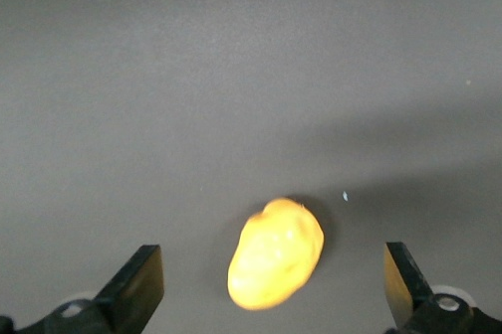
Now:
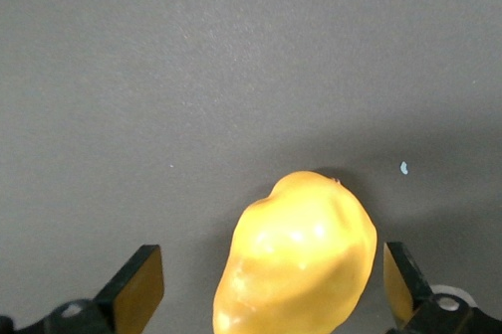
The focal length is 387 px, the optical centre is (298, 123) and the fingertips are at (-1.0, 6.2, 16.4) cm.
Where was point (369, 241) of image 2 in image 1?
[317, 243]
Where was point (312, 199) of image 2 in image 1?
[286, 217]
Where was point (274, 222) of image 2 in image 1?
[264, 231]
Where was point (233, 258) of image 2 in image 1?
[239, 252]
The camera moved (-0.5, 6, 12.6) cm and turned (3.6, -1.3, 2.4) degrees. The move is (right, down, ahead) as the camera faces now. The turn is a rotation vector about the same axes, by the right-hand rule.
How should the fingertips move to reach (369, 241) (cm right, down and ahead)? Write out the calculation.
Match in image 1: (317, 243)
Lens distortion: small
With the camera's turn undone = (317, 243) rotated by (-3.6, 1.3, -2.4) degrees = (332, 269)
Shift in x = 332 - 369 = -37 px
Pixels from centre = 332 - 298 = 34 px
Depth = (focal length × move right - pixels from centre × move ahead) / shift = (387 × (-0.5) - 34 × 12.6) / (-37) = (-193.5 - 428.4) / (-37) = -621.9 / (-37) = 16.8 cm
Right of the camera = (x - centre x) × depth / focal length = (369 - 298) × 16.8 / 387 = 3.1 cm
Down from the camera = (y - centre y) × depth / focal length = (241 - 123) × 16.8 / 387 = 5.1 cm
Offset = (right, down, depth) - fingertips = (3.1, 5.1, 16.8) - (-1.0, 6.2, 16.4) = (4.1, -1.1, 0.4) cm
Between the fingers? maybe
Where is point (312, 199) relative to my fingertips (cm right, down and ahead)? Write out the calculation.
Match in image 1: (286, 217)
Lens distortion: small
With the camera's turn undone = (286, 217) rotated by (-3.6, 1.3, -2.4) degrees = (299, 243)
Shift in y = 243 - 199 = 44 px
Pixels from centre = 243 - 123 = 120 px
Depth = (focal length × move down - pixels from centre × move ahead) / shift = (387 × 6 - 120 × 12.6) / 44 = (2322 - 1512) / 44 = 810 / 44 = 18.4 cm
Right of the camera = (x - centre x) × depth / focal length = (312 - 298) × 18.4 / 387 = 0.7 cm
Down from the camera = (y - centre y) × depth / focal length = (199 - 123) × 18.4 / 387 = 3.6 cm
Offset = (right, down, depth) - fingertips = (0.7, 3.6, 18.4) - (-1.0, 6.2, 16.4) = (1.7, -2.6, 2.0) cm
Between the fingers? no
